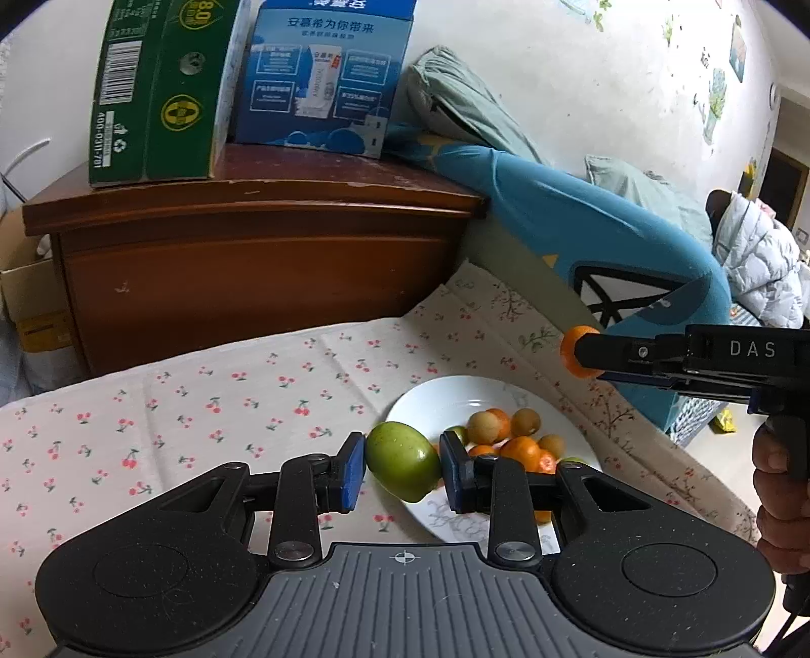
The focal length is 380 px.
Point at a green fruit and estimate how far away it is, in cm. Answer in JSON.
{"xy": [400, 458], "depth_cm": 13.6}
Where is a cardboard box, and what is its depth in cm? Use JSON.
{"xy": [324, 63], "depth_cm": 41.8}
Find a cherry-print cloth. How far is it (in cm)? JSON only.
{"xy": [88, 451], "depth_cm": 20.6}
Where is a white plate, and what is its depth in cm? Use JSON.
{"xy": [443, 403], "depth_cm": 34.9}
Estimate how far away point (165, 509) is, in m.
0.068
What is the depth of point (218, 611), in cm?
4.2
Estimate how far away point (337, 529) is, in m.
0.232
